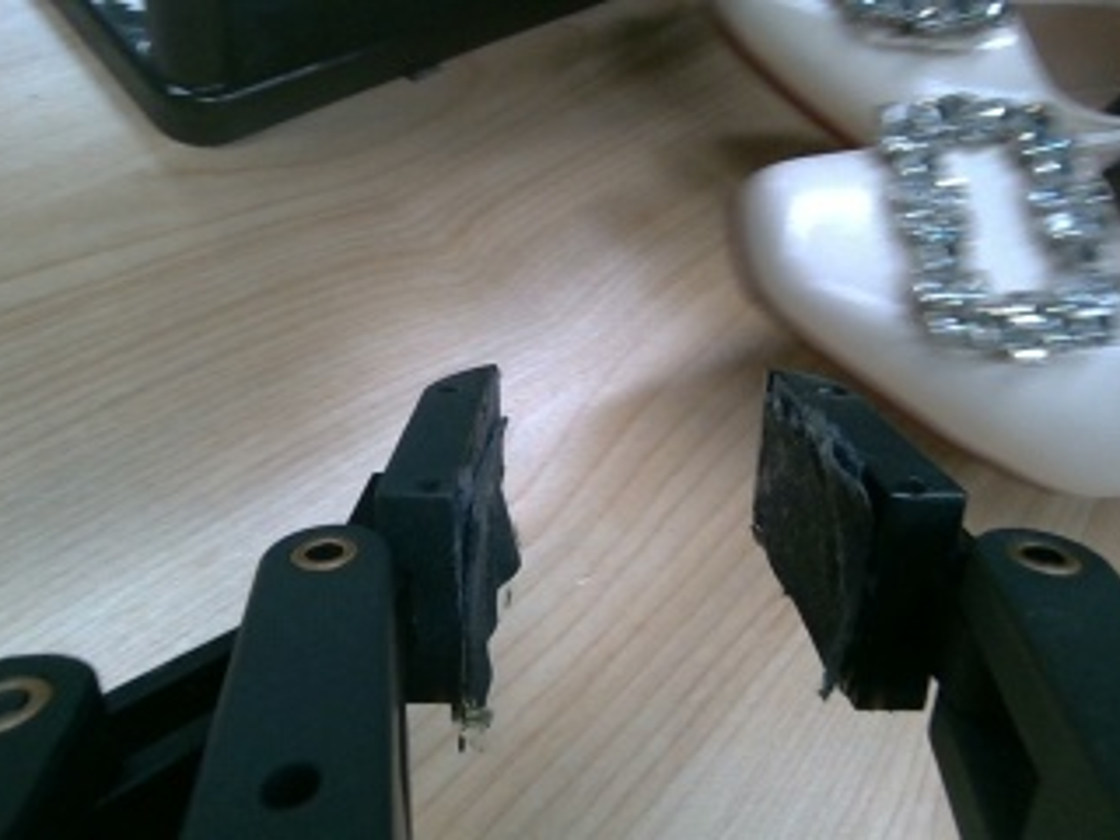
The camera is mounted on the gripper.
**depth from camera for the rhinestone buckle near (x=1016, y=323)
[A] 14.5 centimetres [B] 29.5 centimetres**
A

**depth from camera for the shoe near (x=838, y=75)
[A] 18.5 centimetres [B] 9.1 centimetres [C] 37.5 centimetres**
A

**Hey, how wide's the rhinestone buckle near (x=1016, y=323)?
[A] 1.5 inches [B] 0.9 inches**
A

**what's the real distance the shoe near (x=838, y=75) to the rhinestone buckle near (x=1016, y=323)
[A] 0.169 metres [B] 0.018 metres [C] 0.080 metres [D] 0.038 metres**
C

